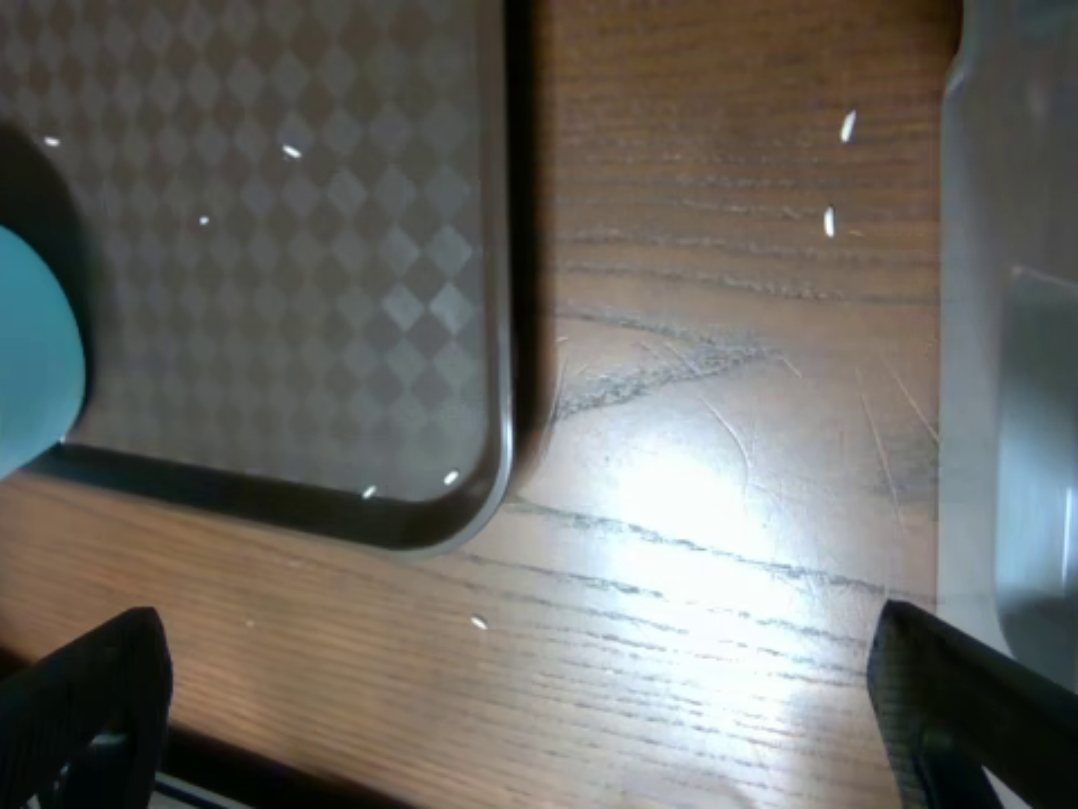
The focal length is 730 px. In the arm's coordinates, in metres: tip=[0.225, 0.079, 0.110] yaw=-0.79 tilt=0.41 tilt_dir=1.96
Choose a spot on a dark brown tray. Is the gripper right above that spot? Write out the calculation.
Dark brown tray: pixel (234, 153)
Going straight down, the gripper lands at: (695, 412)
Gap right in the picture ~ -0.154 m
Gap up in the picture ~ 0.072 m
Picture right, in the arm's axes = (cos(yaw), sin(yaw)) = (cos(-0.79), sin(-0.79)) = (0.704, -0.710)
Picture up, in the arm's axes = (-sin(yaw), cos(yaw)) = (0.710, 0.704)
Move = gap right * picture right + gap up * picture up = -0.154 * (0.704, -0.710) + 0.072 * (0.710, 0.704) = (-0.057, 0.160) m
Target = tip + move = (0.225, 0.079) + (-0.057, 0.160) = (0.168, 0.239) m
Length of the move = sqrt((-0.057)**2 + 0.160**2) = 0.170 m
Lined up (within 0.02 m)? 0.170 >= 0.02, so no
